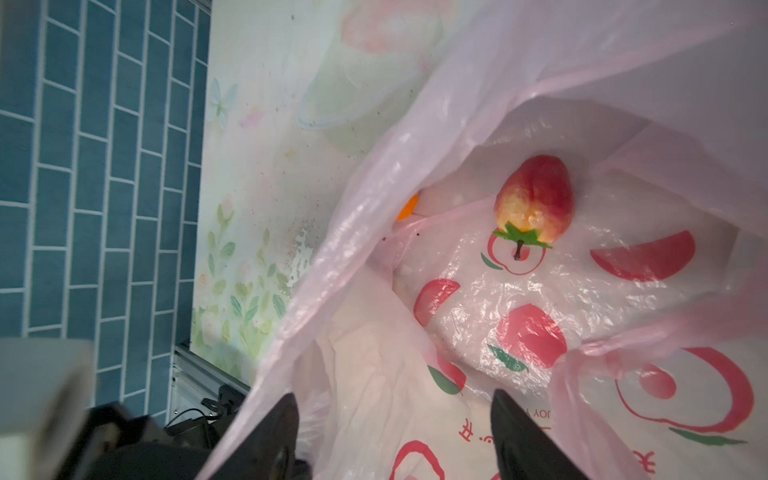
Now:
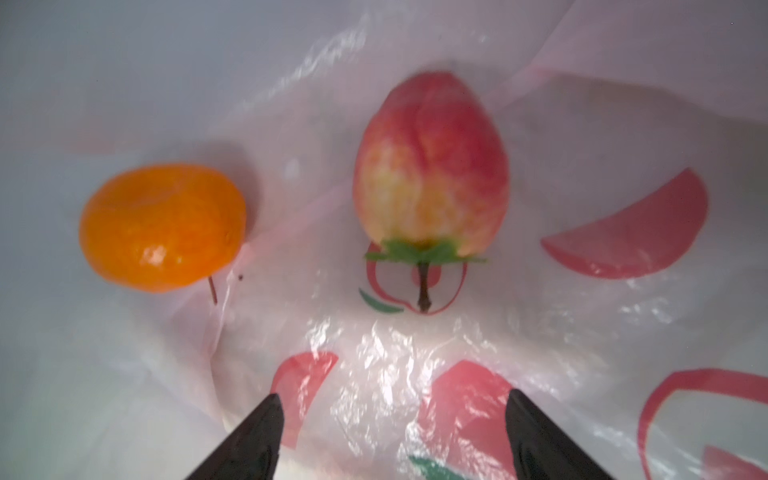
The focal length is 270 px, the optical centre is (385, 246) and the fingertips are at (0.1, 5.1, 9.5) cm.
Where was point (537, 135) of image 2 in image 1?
[597, 196]
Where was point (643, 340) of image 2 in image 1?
[636, 316]
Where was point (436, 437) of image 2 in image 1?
[505, 339]
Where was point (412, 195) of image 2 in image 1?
[523, 209]
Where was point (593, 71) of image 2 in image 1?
[637, 173]
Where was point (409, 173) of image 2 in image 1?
[524, 200]
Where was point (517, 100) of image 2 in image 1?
[591, 177]
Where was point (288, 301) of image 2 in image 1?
[440, 251]
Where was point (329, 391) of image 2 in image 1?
[451, 302]
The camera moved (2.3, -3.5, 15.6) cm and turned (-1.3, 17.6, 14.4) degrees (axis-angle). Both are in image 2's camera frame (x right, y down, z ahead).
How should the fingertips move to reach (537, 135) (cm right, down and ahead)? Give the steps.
In image 1: (597, 196)
Lens distortion: small
Without the rotation = (597, 196) rotated by (1.3, -17.6, -14.4) degrees = (472, 164)
Parallax in x = 472 - 537 = -65 px
Pixels from centre = 472 - 385 = 87 px
Depth = (focal length * move right - pixels from centre * move ahead) / parallax = (270 * 2.3 - 87 * 15.6) / (-65) = (621 - 1357.2) / (-65) = -736.2 / (-65) = 11.3 cm
Right of the camera ≈ 6.3 cm
Down from the camera ≈ -4.4 cm
From the fingertips = (right, down, depth) - fingertips = (6.3, -4.4, 11.3) - (0.1, 5.1, 9.5) = (6.2, -9.5, 1.8) cm
Between the fingers? no
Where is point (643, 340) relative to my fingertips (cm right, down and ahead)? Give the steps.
In image 1: (636, 316)
Lens distortion: small
Without the rotation = (636, 316) rotated by (1.3, -17.6, -14.4) degrees = (519, 254)
Parallax in x = 519 - 643 = -124 px
Pixels from centre = 519 - 385 = 134 px
Depth = (focal length * move right - pixels from centre * move ahead) / parallax = (270 * 2.3 - 134 * 15.6) / (-124) = (621 - 2090.4) / (-124) = -1469.4 / (-124) = 11.9 cm
Right of the camera ≈ 11.4 cm
Down from the camera ≈ 3.9 cm
From the fingertips = (right, down, depth) - fingertips = (11.4, 3.9, 11.9) - (0.1, 5.1, 9.5) = (11.3, -1.2, 2.4) cm
Between the fingers? no
